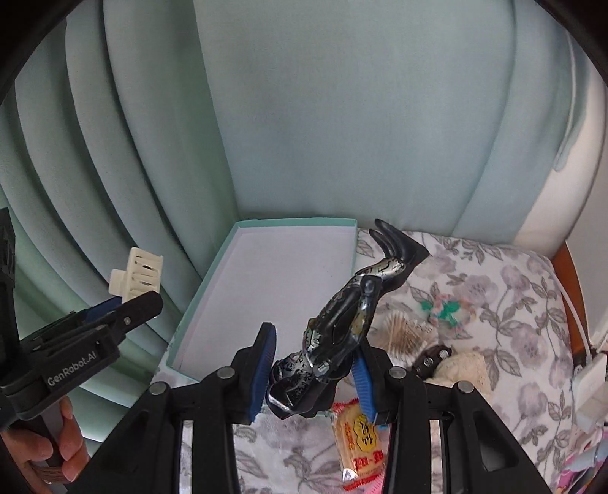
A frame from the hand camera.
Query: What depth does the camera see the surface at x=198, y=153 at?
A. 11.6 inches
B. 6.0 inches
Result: A
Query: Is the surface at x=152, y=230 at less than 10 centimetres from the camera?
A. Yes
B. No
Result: B
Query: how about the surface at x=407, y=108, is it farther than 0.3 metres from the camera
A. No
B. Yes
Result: A
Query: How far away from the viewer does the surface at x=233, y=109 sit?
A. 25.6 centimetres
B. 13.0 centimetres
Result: A
